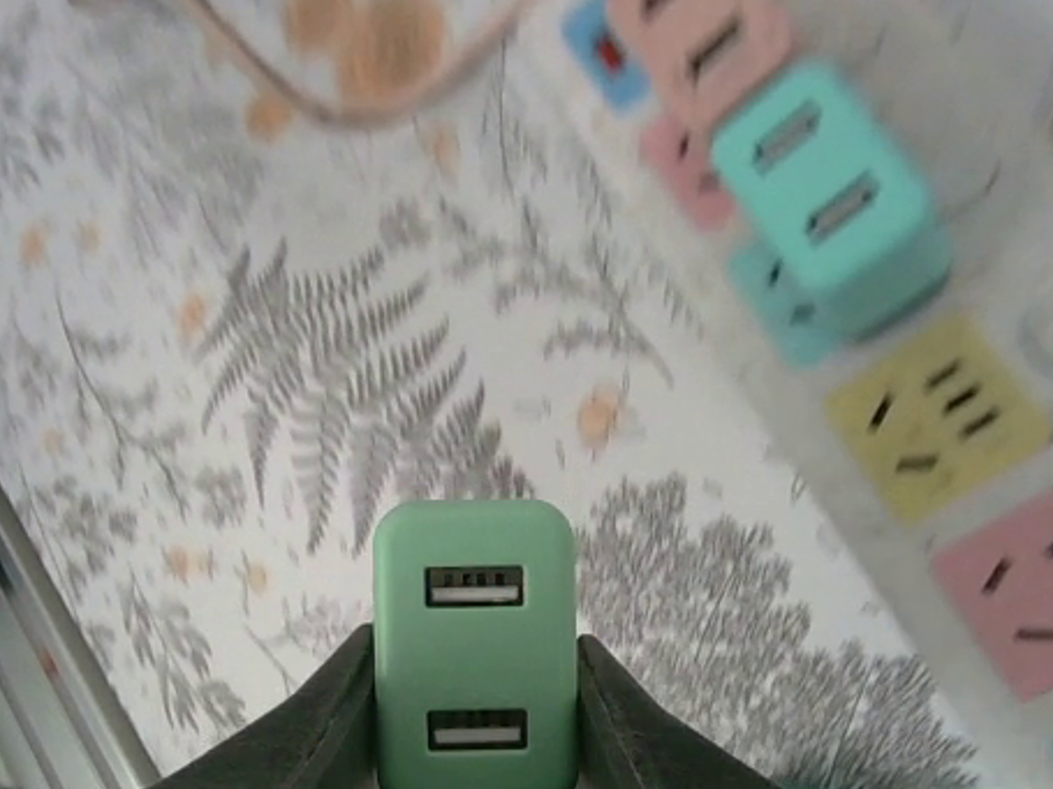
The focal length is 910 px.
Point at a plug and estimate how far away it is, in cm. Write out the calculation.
Pixel: (473, 577)
Edges: (376, 658), (575, 656)
Size in pixels = √((575 − 376)² + (658 − 656)²) = 199 px
Physical size ≈ 2.5 cm
Distance = focal length × physical size ÷ size in pixels = 910 × 2.5 ÷ 199 = 11.4 cm
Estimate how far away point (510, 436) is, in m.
0.280
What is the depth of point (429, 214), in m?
0.299
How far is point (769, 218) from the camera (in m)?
0.168
